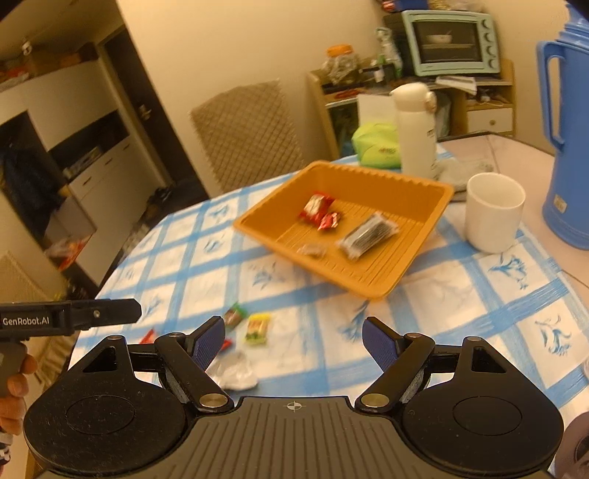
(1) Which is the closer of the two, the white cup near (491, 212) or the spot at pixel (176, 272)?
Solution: The white cup near (491, 212), it seems.
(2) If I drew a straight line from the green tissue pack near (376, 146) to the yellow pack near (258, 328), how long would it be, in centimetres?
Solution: They're about 40.8 cm apart.
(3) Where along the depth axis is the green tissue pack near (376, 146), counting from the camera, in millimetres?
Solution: 502 mm, roughly.
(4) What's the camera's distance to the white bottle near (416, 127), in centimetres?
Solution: About 37.1 cm.
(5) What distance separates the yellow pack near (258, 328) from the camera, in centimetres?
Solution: It's roughly 33.3 cm from the lens.
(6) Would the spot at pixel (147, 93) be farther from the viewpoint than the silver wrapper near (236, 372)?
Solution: yes
